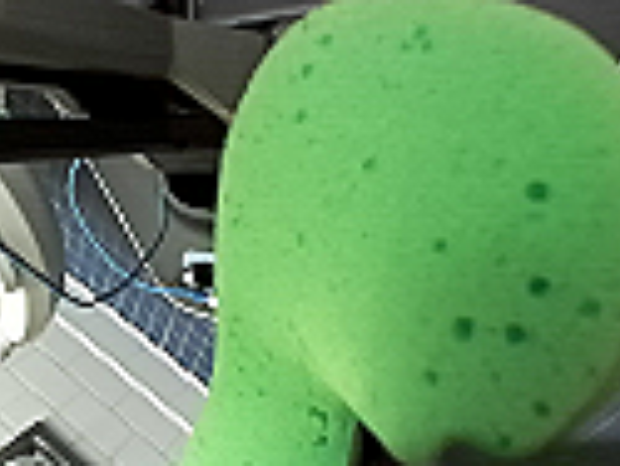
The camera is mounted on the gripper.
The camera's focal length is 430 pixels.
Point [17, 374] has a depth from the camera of 998mm.
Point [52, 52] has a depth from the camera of 187mm.
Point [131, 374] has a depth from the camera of 1074mm.
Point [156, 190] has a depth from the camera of 497mm.
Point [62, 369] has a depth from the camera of 1033mm.
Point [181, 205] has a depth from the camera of 455mm.
